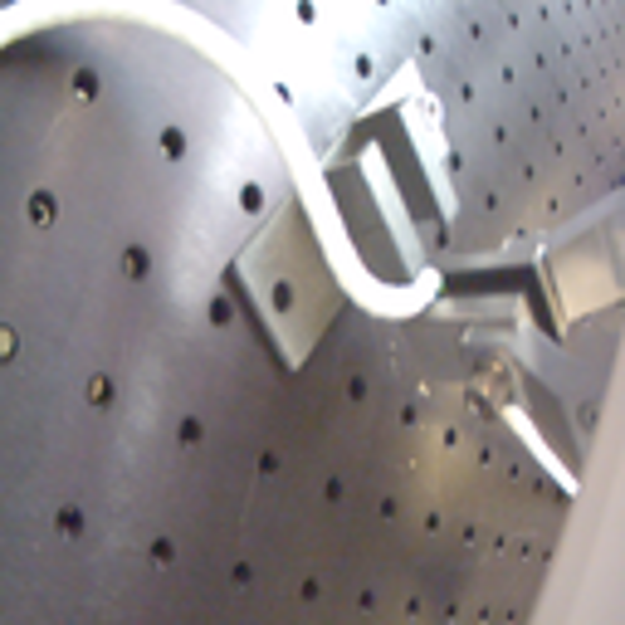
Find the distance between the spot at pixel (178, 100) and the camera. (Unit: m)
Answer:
0.126 meters
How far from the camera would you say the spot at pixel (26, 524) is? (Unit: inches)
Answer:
4.1 inches
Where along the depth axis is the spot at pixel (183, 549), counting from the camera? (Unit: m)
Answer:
0.129 meters
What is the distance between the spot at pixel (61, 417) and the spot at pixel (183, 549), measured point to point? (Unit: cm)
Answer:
4.2 centimeters
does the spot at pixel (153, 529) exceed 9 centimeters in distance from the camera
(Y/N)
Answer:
Y
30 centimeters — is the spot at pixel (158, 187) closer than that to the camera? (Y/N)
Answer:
Y
